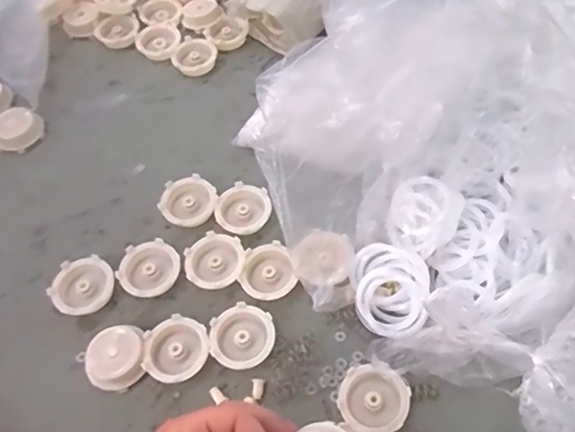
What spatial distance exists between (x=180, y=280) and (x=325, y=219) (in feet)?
0.477

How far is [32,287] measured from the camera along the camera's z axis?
19.84 inches

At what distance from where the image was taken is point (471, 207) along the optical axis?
1.503ft

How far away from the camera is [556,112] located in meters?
0.443

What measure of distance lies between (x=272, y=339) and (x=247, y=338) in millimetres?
22

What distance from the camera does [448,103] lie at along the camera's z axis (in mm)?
461

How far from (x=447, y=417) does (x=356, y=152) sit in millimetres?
239

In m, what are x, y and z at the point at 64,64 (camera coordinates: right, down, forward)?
(-0.281, -0.191, 0.678)

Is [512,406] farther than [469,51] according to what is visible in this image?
No

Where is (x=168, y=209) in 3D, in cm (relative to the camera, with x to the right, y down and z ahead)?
(-11.7, -0.6, 52.3)

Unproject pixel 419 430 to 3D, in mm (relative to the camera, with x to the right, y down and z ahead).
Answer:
(104, 170, 407)

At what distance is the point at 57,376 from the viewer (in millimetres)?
463

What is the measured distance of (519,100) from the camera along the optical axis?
1.510ft

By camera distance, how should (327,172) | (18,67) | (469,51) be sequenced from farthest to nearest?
(18,67) → (327,172) → (469,51)

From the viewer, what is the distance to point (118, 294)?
48.8cm

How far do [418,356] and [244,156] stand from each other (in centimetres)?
27.9

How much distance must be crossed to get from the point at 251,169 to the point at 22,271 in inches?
9.45

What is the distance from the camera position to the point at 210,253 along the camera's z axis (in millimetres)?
509

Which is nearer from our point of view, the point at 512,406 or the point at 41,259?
the point at 512,406

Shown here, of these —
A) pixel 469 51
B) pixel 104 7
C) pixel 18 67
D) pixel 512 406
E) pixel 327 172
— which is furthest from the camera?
pixel 104 7

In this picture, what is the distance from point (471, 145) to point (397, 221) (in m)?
0.110

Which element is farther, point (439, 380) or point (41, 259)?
point (41, 259)

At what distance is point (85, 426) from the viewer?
0.441 meters
